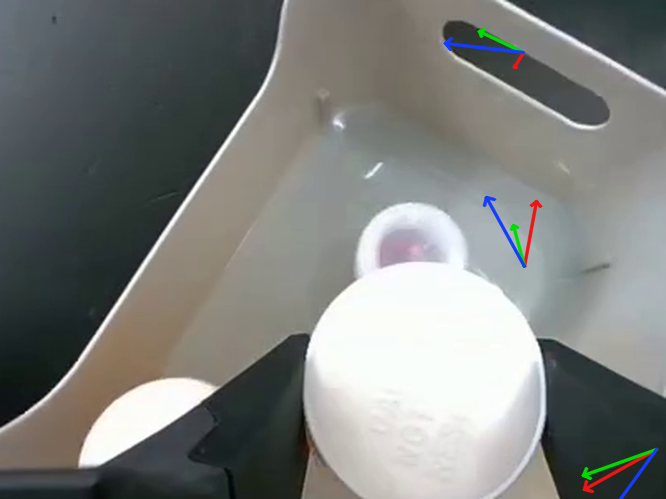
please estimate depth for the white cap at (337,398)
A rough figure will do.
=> 9 centimetres.
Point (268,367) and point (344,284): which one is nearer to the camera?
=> Point (268,367).
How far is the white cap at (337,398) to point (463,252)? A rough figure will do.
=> 9 centimetres.
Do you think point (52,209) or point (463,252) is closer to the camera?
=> Point (463,252).
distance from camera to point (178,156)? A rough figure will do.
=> 22 centimetres.
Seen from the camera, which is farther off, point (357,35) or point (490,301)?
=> Point (357,35).
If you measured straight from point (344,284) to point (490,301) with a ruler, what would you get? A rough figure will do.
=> 11 centimetres.
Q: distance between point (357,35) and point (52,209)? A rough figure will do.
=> 14 centimetres.
